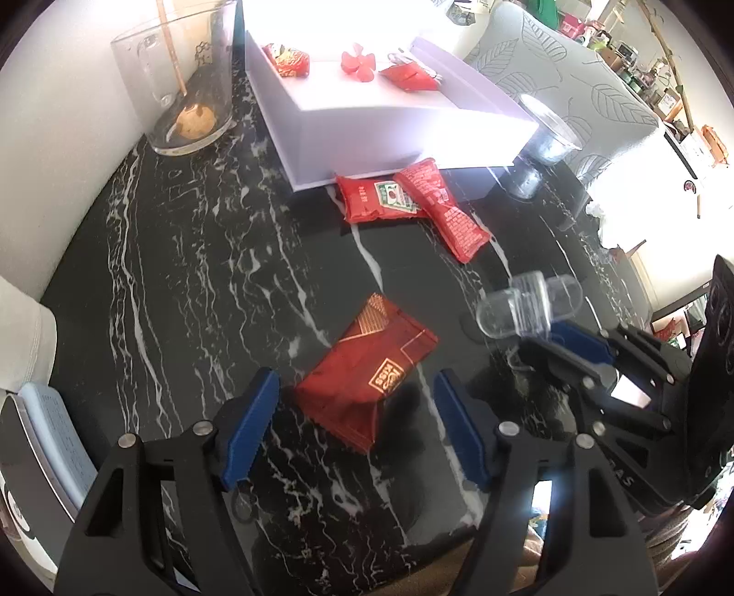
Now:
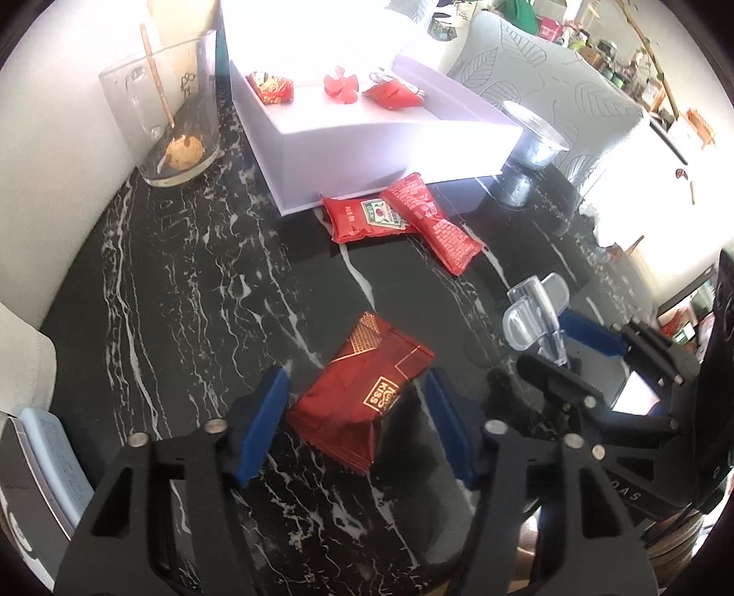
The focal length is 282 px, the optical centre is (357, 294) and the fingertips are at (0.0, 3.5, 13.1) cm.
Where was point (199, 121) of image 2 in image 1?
[211, 90]
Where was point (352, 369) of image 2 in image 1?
[359, 350]
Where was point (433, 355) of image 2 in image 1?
[437, 340]
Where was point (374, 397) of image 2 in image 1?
[379, 378]
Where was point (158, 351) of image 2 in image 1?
[164, 324]
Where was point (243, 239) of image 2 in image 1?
[253, 213]
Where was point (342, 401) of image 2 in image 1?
[348, 381]
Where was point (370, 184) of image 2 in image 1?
[384, 165]
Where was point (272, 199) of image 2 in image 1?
[285, 174]
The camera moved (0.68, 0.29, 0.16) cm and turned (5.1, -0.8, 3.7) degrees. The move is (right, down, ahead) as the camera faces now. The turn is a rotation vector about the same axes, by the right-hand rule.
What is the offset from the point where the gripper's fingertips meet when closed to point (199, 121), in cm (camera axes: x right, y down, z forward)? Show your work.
In image 1: (211, 90)
Lens distortion: too large to triangulate
Depth ≈ 14.7 cm
Right of the camera ≈ -11.1 cm
Down from the camera ≈ -12.2 cm
From the fingertips = (right, down, depth) − fingertips = (-11.1, -12.2, 14.7) − (0.0, 3.5, 13.1) = (-11.1, -15.7, 1.6) cm
Between the fingers? no
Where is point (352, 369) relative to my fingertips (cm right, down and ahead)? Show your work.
In image 1: (359, 350)
Lens distortion: small
Corrected for the turn = (359, 350) rotated by (-5.1, 0.8, -3.7) degrees = (368, 376)
Shift in x = 368 − 352 = 16 px
Pixels from centre = 368 − 357 = 11 px
Depth = (focal length × move right − pixels from centre × move ahead) / shift = (282 × 0.68 − 11 × 0.16) / 16 = (191.76 − 1.76) / 16 = 190 / 16 = 11.9 cm
Right of the camera = (x − centre x) × depth / focal length = (352 − 357) × 11.9 / 282 = -0.2 cm
Down from the camera = (y − centre y) × depth / focal length = (369 − 294) × 11.9 / 282 = 3.2 cm
From the fingertips = (right, down, depth) − fingertips = (-0.2, 3.2, 11.9) − (0.0, 3.5, 13.1) = (-0.2, -0.3, -1.2) cm
Between the fingers? yes
